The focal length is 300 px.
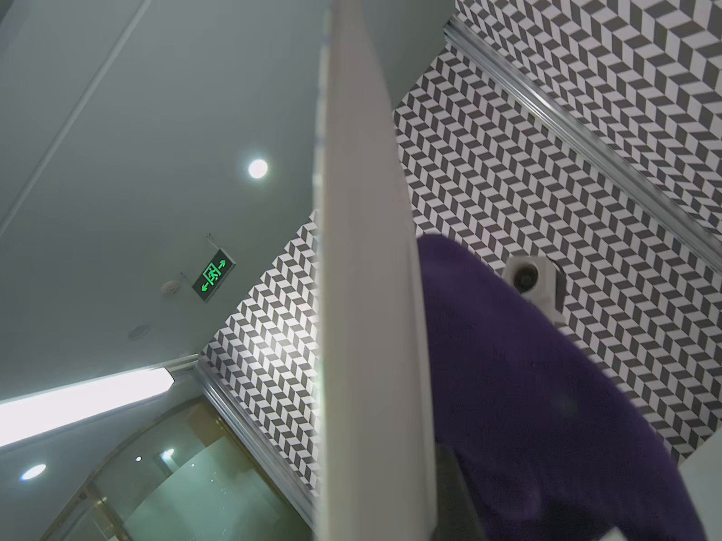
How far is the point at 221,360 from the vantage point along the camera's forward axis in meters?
0.831

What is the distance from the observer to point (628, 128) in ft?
1.669

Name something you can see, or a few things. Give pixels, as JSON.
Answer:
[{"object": "purple cloth", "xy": [529, 398]}]

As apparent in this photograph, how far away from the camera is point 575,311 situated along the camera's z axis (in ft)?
1.985

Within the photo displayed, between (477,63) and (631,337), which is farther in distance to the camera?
(477,63)

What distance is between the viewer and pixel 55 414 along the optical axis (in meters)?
0.540

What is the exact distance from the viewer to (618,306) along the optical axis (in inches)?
22.79

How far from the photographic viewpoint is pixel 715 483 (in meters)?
0.426

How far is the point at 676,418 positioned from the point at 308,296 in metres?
0.816

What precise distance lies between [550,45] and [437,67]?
0.782ft

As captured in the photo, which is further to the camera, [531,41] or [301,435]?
[301,435]

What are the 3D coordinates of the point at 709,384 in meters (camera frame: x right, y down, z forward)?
(0.691, 0.211, 0.520)

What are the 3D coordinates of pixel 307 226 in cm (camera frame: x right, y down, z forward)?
(-12.0, -9.6, 74.2)

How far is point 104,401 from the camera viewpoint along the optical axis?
605mm

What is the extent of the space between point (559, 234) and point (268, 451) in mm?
837

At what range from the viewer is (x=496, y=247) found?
0.646 metres

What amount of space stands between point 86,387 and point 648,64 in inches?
41.22

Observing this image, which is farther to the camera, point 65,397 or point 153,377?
point 153,377
